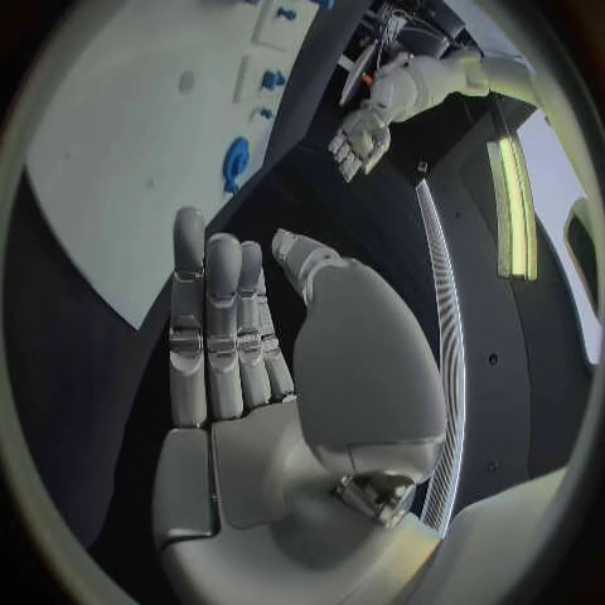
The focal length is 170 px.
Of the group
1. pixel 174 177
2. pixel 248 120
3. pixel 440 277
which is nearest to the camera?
pixel 174 177

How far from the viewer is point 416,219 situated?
181.9 cm

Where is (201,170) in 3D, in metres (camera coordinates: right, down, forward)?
(-0.120, -0.130, 0.166)

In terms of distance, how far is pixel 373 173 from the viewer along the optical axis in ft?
5.157

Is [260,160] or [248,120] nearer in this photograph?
[248,120]

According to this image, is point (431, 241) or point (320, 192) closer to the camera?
point (320, 192)

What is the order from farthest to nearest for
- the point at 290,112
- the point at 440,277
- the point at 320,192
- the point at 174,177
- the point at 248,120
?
the point at 440,277 > the point at 320,192 > the point at 290,112 > the point at 248,120 > the point at 174,177

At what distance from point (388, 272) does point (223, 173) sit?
124.9 cm

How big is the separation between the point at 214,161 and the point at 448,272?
220.0 cm

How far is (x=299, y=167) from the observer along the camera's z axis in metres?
1.058

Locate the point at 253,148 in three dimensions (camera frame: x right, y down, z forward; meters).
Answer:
(-0.084, -0.236, 0.268)

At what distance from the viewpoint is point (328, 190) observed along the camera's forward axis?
111.1cm

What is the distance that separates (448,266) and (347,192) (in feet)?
4.562

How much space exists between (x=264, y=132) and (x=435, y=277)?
84.74 inches

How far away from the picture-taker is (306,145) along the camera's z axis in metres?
1.186

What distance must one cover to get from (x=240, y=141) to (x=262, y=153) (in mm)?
148

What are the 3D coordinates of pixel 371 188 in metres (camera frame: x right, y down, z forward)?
(0.716, -0.884, 1.425)

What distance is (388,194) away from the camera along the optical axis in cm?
158.8

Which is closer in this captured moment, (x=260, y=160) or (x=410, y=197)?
(x=260, y=160)

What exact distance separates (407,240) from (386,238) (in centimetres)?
44.8

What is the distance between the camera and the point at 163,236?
155 mm

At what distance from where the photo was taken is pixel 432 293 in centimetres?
149.7

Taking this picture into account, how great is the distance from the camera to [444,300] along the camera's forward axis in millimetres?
1420
